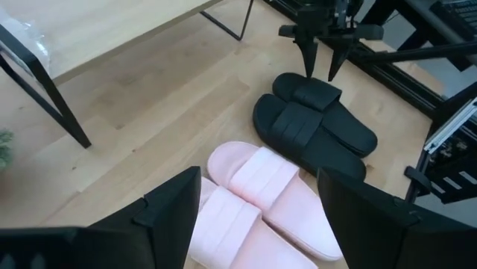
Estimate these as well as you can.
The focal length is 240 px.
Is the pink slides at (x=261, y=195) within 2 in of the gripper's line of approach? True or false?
False

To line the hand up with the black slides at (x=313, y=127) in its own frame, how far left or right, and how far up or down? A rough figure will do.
Right: 11 cm and down: 7 cm

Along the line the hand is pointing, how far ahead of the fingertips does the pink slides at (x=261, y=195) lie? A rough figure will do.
Roughly 20 cm

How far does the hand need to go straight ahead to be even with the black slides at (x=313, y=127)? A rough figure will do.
Roughly 30 cm

